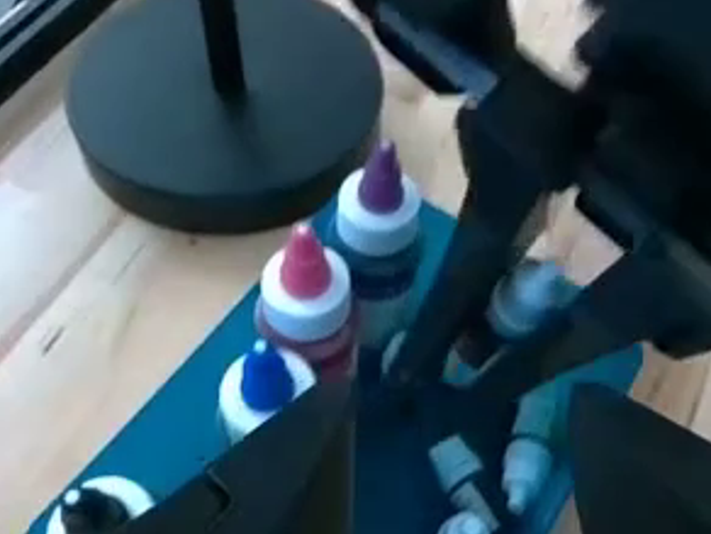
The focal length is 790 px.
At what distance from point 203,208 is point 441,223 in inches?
4.51

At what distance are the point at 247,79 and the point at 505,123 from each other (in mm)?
224

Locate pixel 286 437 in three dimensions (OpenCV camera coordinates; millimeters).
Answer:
(-7, 18, 84)

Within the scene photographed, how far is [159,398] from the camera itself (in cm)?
25.4

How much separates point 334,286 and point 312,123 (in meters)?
0.15

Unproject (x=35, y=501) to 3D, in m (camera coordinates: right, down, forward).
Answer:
(-0.119, 0.087, 0.298)

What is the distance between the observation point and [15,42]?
0.41 metres

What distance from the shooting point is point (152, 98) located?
37.9cm

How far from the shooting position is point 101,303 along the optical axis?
34.7cm

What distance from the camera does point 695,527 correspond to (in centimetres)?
6.9

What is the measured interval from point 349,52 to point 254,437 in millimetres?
341

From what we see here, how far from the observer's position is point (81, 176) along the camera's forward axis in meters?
0.39

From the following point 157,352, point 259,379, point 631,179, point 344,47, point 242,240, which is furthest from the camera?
point 344,47

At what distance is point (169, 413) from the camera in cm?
25.3

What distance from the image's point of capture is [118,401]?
1.055ft

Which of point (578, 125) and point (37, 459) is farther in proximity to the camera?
point (37, 459)

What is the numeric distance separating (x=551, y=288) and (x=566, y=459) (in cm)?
11.6

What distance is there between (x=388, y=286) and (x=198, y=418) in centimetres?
7.7

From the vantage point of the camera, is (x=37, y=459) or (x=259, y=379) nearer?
(x=259, y=379)

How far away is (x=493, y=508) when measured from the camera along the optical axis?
291mm

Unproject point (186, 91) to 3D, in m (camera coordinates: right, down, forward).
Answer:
(-0.080, -0.083, 0.382)

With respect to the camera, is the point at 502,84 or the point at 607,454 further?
the point at 502,84

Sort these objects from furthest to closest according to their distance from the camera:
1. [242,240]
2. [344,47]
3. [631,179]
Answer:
[344,47]
[242,240]
[631,179]
